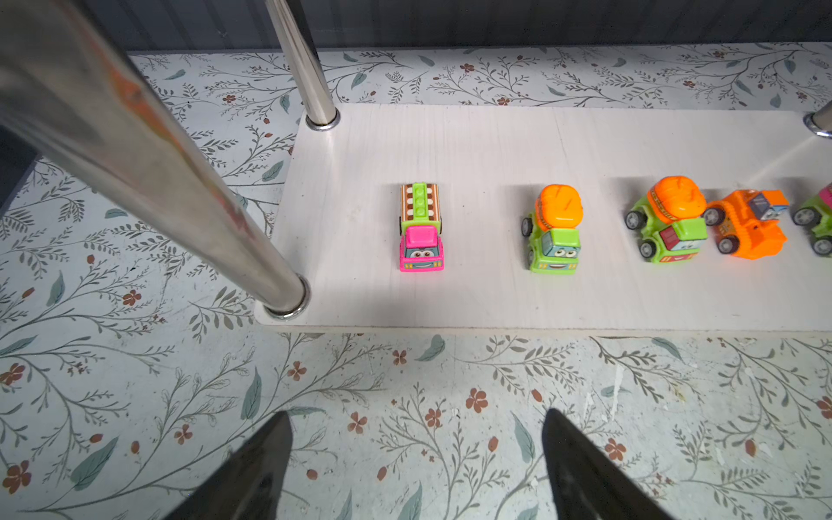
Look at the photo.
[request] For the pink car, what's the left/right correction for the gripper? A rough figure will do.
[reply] It's 5 mm to the right.
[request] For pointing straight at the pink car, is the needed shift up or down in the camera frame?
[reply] Nudge it up.
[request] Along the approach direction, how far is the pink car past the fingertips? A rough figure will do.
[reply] Still 106 mm.
